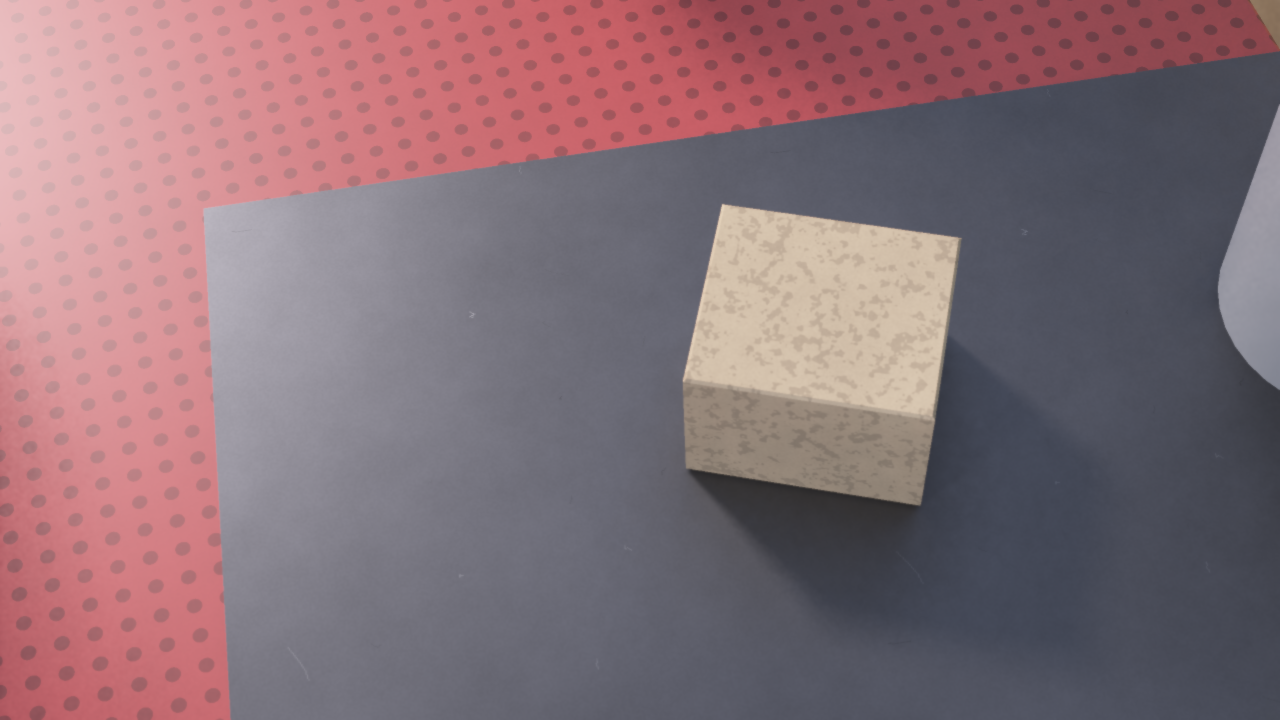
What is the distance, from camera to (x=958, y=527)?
56.9 cm

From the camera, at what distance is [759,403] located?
1.779 ft

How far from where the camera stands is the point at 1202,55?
656mm

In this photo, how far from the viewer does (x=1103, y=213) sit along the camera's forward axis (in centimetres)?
62.2

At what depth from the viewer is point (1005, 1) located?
2.202ft

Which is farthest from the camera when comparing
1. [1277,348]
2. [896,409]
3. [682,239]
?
[682,239]

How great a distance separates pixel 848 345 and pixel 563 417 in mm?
93

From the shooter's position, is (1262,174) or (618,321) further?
(618,321)

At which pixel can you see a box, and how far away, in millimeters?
(819,353), 543 millimeters

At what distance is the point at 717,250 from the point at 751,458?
0.058 m

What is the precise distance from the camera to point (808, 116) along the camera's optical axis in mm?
649

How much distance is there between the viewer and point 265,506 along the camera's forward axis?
1.903ft

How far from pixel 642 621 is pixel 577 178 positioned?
15.1 centimetres

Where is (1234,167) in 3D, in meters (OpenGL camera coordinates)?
(0.182, 0.059, -0.630)

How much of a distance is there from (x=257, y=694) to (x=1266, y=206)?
0.984ft

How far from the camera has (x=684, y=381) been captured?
541 mm

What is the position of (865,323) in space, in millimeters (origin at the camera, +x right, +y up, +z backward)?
(60, 10, -547)

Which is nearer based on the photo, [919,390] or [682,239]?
[919,390]
